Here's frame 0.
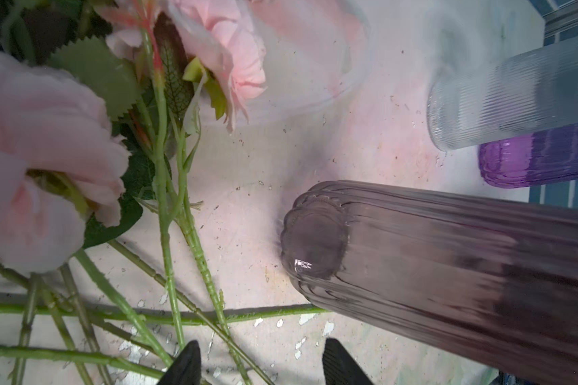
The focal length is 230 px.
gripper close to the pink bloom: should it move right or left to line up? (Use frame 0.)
Left.

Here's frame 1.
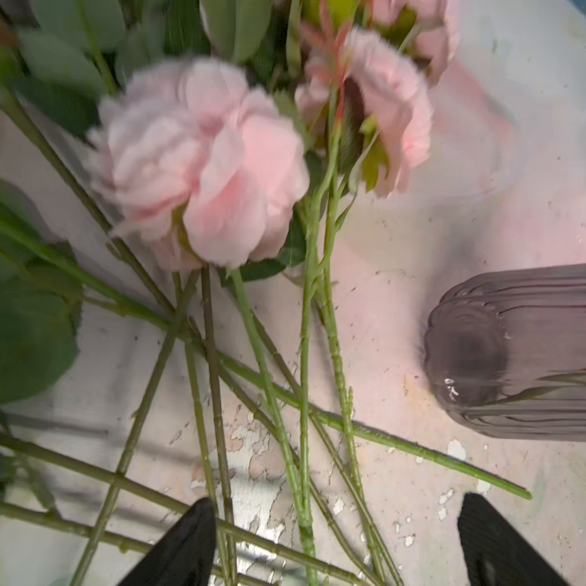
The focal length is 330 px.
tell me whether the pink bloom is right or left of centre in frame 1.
Left.

